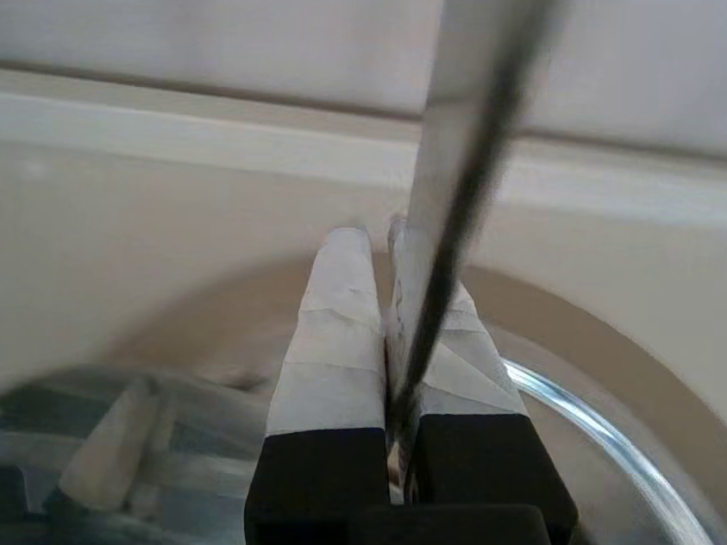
[request] How far into the scene is the spot at (678,444), counting from the camera (meters)?
[reply] 0.220
[request] What's the z-distance of the spot at (499,308) from the camera (meters)?
[reply] 0.232
[request] camera to the spot at (582,340) distance pls
Report lengths in meters.
[reply] 0.231
